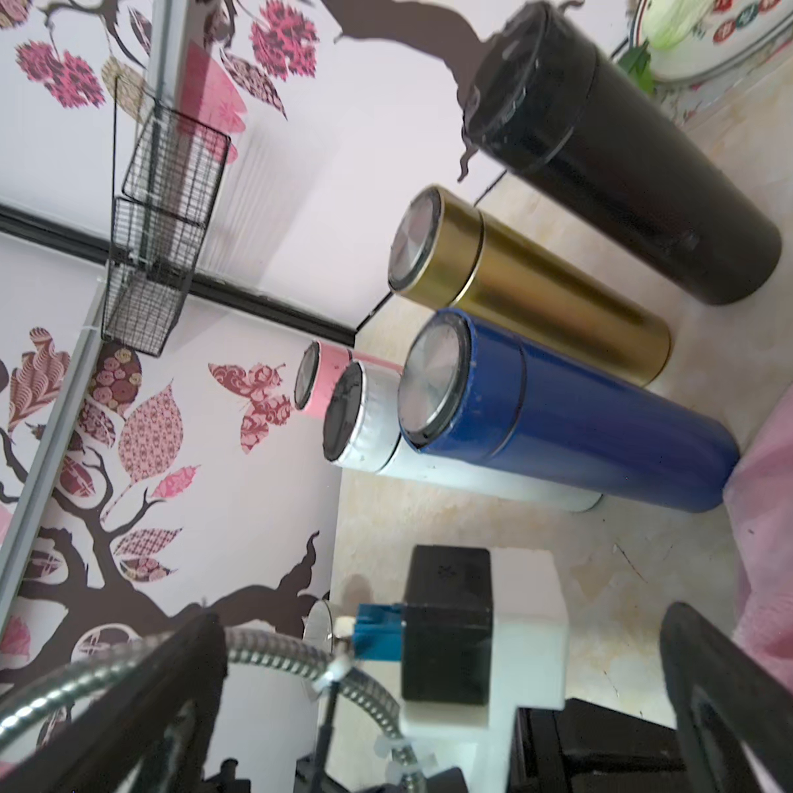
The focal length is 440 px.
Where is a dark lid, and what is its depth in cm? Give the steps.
Location: (347, 394)
Edges: (327, 460), (358, 366)
Span in pixels = √((358 - 327)² + (460 - 366)²) = 99 px
True span ≈ 5.9 cm
Depth = focal length × true span / span in pixels = 440 × 5.9 / 99 = 26.2 cm
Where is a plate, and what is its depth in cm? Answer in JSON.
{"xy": [739, 31], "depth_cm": 35.3}
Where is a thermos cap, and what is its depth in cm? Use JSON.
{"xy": [435, 373], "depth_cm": 19.6}
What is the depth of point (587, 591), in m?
0.36
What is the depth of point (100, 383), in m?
0.73
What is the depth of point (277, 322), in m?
0.93
